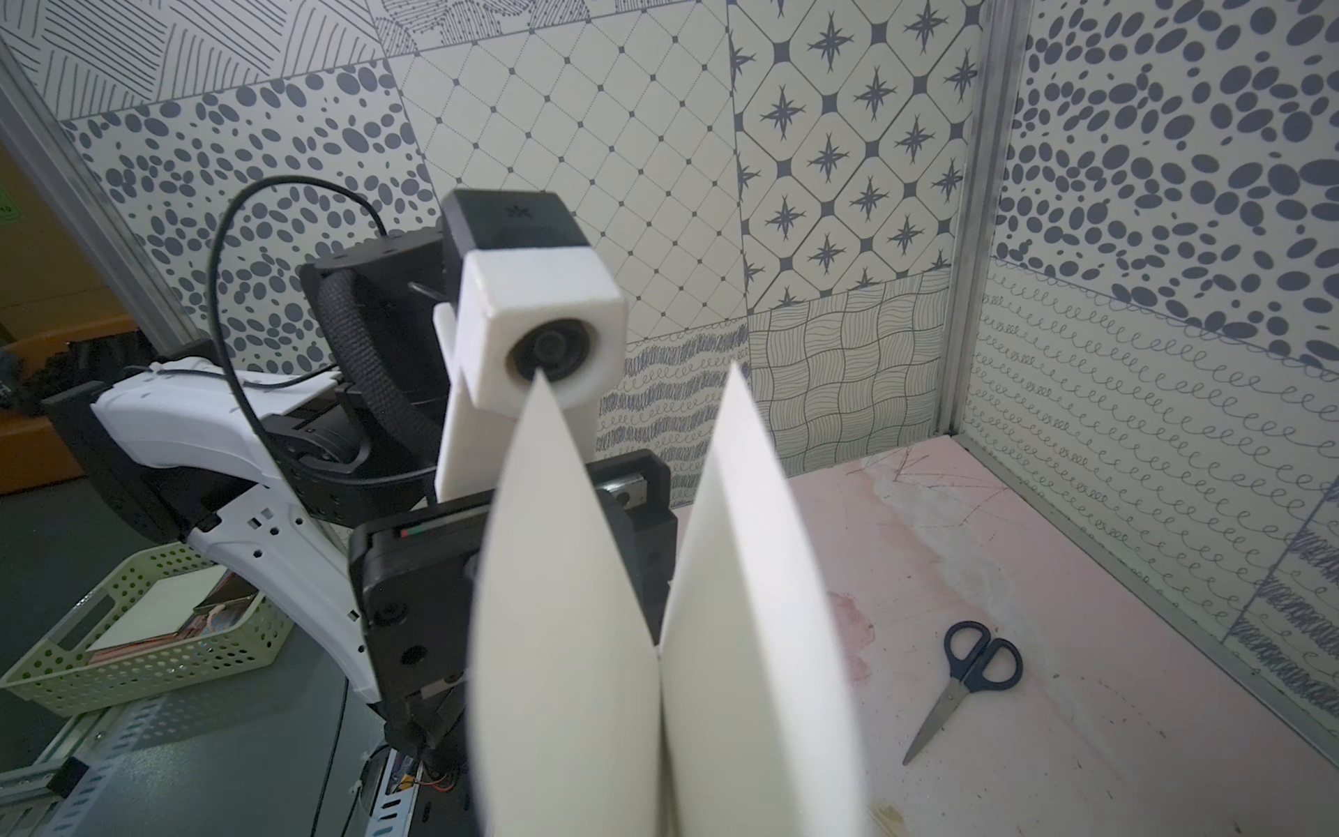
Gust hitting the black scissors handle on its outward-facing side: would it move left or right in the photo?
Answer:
left
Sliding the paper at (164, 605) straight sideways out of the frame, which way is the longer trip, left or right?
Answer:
right
